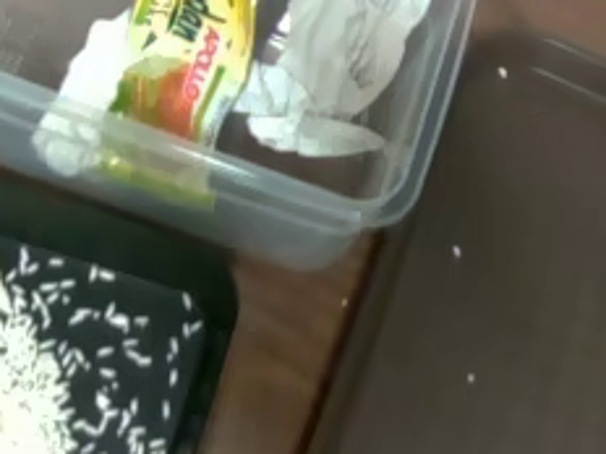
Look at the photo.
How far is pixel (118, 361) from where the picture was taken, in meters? 0.363 meters.
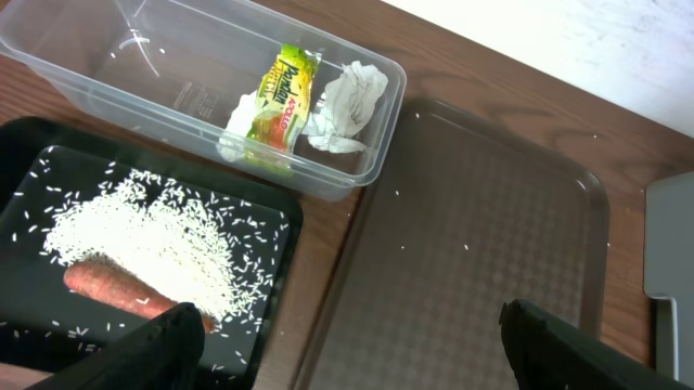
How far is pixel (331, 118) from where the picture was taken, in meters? 0.364 meters.
